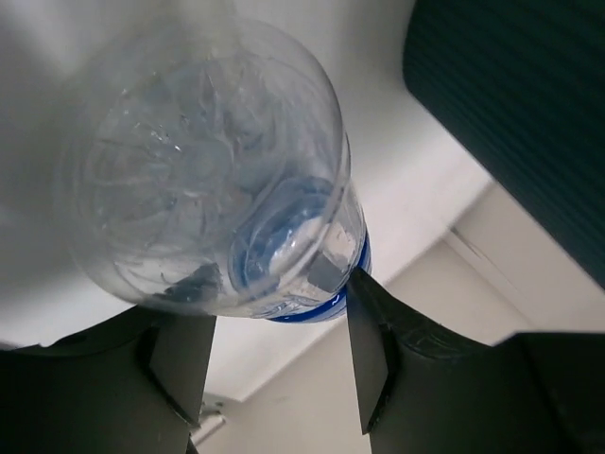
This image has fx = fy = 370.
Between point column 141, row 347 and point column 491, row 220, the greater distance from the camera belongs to point column 491, row 220.
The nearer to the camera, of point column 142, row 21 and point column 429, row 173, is point column 142, row 21.
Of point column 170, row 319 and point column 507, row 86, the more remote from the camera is point column 507, row 86.
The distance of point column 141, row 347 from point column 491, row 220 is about 94.9cm.
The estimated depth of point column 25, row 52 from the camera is 7.3cm.
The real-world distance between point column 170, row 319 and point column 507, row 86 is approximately 13.2cm.
